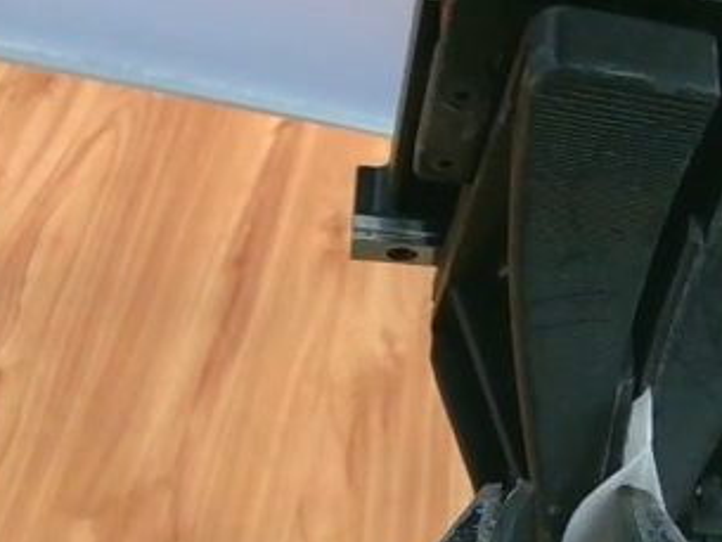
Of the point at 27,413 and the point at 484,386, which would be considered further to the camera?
the point at 27,413

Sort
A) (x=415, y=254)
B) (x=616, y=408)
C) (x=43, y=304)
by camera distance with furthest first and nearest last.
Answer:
(x=43, y=304) → (x=415, y=254) → (x=616, y=408)

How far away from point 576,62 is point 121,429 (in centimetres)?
52.8

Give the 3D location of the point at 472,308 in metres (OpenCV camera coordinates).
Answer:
(0.020, 0.007, 0.182)

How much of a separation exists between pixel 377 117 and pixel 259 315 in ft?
0.798

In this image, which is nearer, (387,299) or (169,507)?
(169,507)

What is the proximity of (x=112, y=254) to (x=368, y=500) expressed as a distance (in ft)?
0.775

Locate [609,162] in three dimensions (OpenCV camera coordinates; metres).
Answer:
(0.031, -0.014, 0.127)

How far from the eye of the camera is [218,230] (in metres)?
0.718

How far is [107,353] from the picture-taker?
643mm

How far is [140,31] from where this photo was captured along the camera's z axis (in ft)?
2.802

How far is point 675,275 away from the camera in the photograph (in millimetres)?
139

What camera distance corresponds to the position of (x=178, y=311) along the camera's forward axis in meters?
0.669

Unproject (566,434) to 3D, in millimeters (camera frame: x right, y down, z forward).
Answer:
(31, 25, 152)

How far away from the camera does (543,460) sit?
0.504ft

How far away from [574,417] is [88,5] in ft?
2.506

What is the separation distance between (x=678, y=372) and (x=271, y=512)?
1.498 feet

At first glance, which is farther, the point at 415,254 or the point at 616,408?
the point at 415,254

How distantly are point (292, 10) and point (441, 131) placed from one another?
688mm

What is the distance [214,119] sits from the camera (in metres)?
0.790

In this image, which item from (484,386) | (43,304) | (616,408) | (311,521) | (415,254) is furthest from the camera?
(43,304)

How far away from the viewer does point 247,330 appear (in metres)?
0.663

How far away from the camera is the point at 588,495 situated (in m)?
0.156
